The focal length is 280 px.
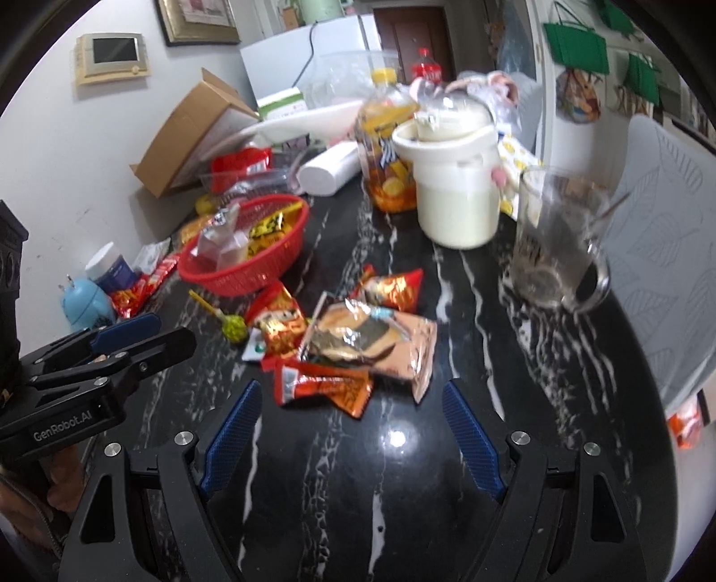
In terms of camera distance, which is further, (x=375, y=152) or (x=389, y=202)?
(x=389, y=202)

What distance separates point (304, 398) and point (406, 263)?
0.576ft

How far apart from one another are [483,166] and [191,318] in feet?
1.20

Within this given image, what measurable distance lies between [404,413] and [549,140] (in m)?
2.04

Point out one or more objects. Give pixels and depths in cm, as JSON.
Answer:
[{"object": "black marble table", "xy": [403, 492], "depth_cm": 14.7}]

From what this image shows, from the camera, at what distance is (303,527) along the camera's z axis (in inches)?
5.48

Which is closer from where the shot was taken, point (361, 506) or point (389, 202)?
point (361, 506)

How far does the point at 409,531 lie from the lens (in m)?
0.13

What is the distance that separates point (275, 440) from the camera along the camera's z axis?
0.618ft

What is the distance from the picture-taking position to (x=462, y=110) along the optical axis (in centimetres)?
19.2

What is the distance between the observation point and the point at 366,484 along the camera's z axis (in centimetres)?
15.5

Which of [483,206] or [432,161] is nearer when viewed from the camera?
[432,161]

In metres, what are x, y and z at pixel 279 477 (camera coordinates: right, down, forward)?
(-0.053, 0.125, 0.167)

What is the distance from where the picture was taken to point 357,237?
34.5 centimetres

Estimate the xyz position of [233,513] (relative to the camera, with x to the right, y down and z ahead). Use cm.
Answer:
(-8.9, 15.5, 14.8)

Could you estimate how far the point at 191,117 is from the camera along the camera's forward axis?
344mm

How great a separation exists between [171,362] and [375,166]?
31.1 cm

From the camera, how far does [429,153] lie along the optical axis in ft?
0.65
